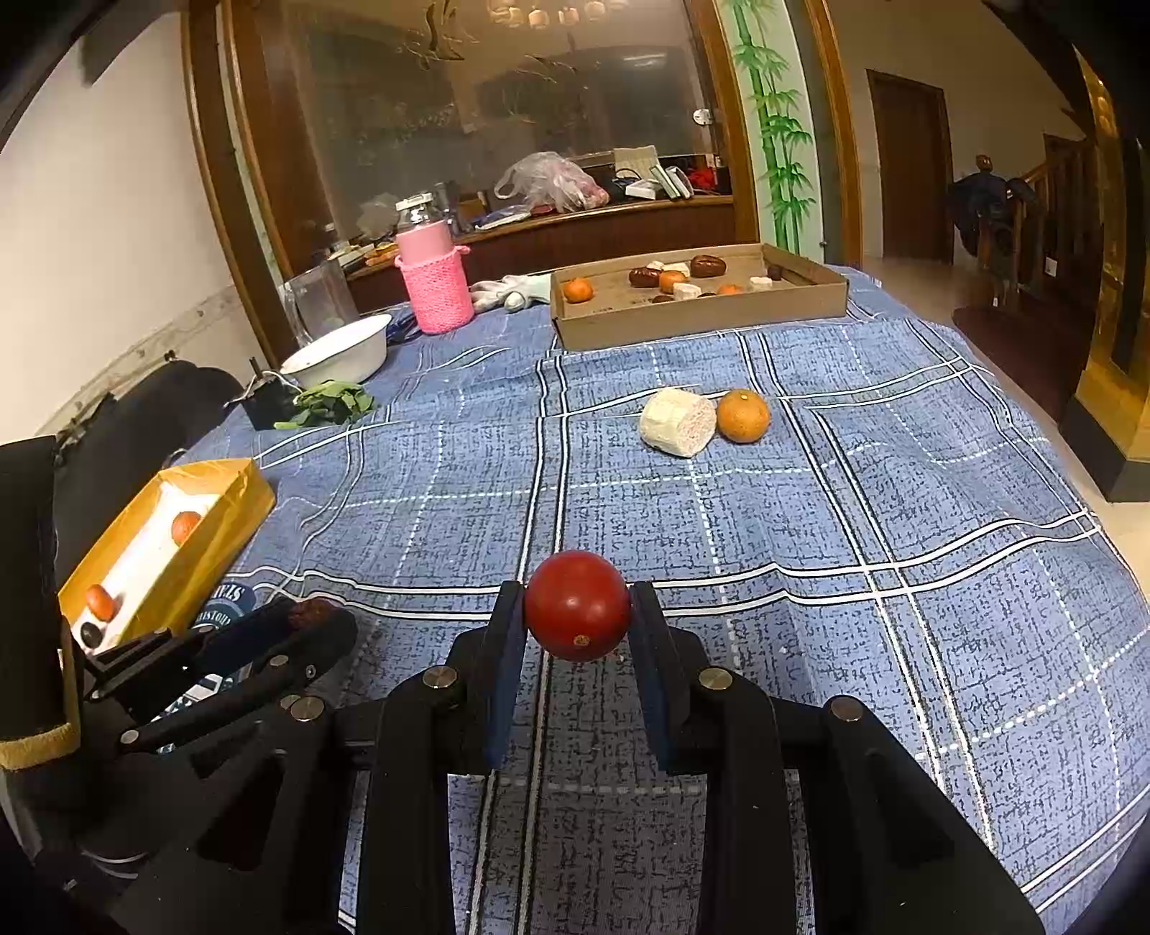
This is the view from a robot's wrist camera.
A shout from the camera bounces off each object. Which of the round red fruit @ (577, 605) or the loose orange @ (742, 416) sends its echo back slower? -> The loose orange
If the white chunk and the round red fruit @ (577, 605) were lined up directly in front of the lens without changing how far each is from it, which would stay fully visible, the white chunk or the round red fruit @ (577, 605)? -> The round red fruit
